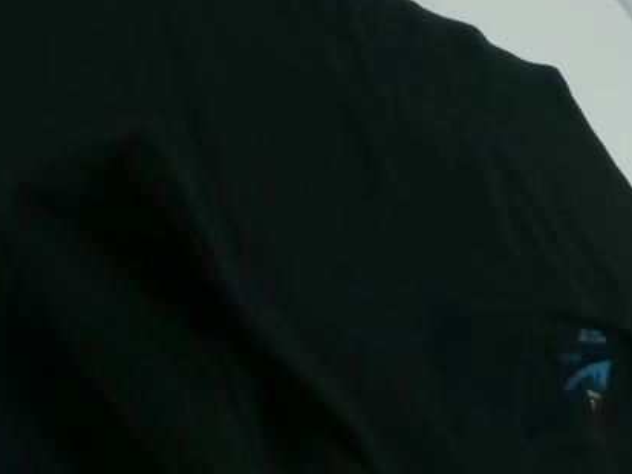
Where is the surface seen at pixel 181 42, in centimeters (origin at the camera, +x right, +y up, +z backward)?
(-5.2, 7.5, -35.7)

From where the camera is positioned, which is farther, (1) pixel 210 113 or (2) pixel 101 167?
(1) pixel 210 113

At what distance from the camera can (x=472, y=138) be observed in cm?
48.9

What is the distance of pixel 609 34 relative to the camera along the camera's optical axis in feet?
2.863

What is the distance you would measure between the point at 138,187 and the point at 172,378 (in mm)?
66

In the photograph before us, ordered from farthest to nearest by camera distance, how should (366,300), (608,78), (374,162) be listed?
(608,78) → (374,162) → (366,300)

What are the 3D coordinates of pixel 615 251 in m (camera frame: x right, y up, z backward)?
(0.163, -0.008, -0.521)

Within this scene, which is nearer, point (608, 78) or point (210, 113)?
point (210, 113)

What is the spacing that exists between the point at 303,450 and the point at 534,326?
17.0 centimetres

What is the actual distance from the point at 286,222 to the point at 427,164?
0.126 meters

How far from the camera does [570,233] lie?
19.37 inches

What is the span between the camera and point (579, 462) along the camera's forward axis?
347 millimetres

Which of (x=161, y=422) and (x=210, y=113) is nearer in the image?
(x=161, y=422)

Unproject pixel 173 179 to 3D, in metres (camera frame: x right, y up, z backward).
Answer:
(-0.043, 0.017, -0.279)

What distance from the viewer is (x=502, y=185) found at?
0.475 metres

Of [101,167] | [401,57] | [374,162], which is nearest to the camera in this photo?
[101,167]

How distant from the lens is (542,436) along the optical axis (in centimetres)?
34.4

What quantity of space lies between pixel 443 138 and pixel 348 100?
6.6 cm

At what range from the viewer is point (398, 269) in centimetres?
35.6

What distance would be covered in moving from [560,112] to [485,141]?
0.142 meters

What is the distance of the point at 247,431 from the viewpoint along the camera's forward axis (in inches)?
9.53

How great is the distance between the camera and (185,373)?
239 millimetres

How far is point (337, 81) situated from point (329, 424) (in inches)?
8.11
